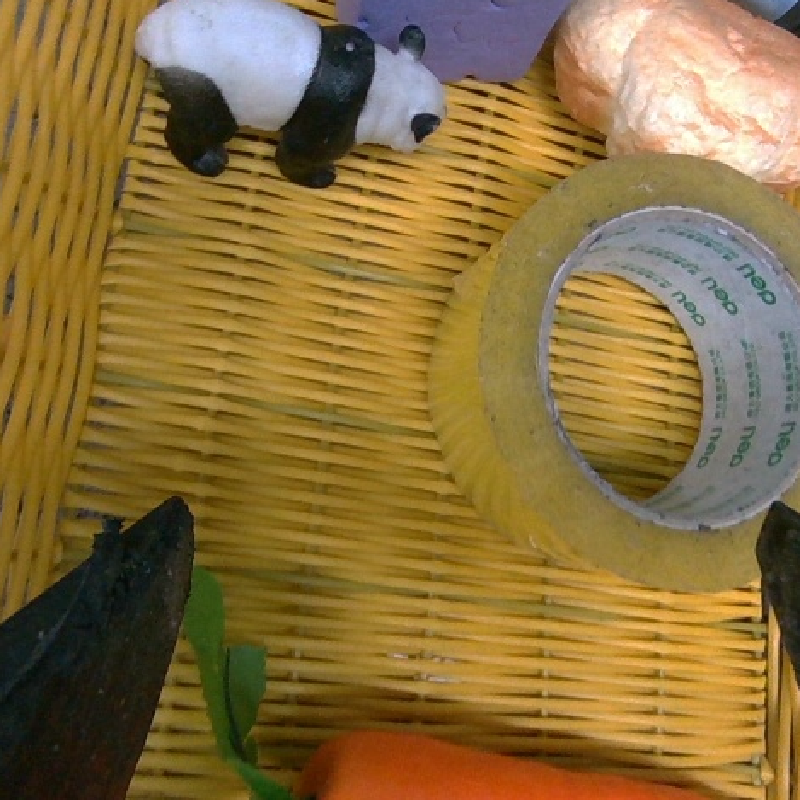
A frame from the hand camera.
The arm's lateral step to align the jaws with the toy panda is 39 millimetres left.
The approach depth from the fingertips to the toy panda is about 103 millimetres.
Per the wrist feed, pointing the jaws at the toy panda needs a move up.
